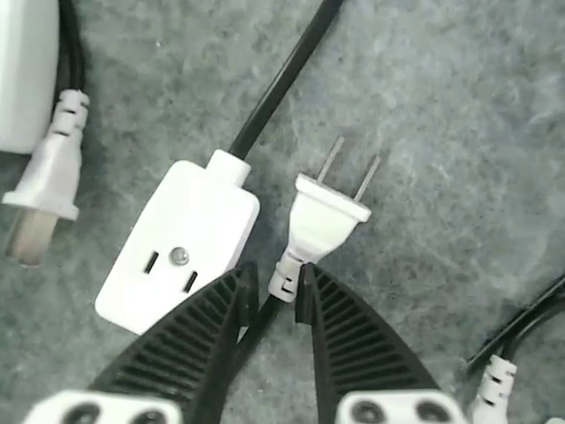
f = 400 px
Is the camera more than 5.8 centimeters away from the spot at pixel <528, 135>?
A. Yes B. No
A
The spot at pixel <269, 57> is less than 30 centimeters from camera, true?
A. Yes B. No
A
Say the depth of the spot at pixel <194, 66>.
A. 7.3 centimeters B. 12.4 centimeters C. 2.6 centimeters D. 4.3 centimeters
B
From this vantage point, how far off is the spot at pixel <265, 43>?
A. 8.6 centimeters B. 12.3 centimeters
B
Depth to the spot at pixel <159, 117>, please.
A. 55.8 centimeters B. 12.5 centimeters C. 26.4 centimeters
B
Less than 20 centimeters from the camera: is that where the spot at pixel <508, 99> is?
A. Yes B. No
A
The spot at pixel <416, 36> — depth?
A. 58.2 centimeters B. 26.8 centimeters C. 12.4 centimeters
C
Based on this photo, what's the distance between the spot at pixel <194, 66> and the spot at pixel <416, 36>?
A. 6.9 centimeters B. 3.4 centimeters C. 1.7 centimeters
A
